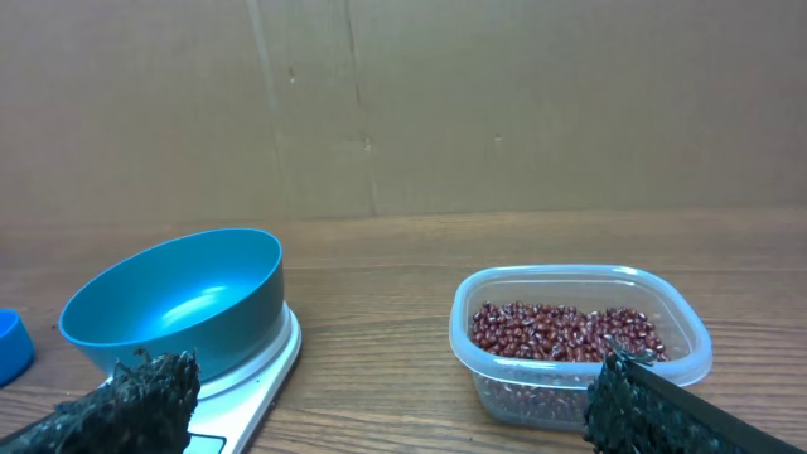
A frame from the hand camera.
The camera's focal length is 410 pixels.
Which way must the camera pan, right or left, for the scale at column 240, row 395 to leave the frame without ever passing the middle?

right

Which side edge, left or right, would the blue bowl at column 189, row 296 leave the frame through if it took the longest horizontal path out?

right

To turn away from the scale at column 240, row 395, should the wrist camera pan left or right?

right

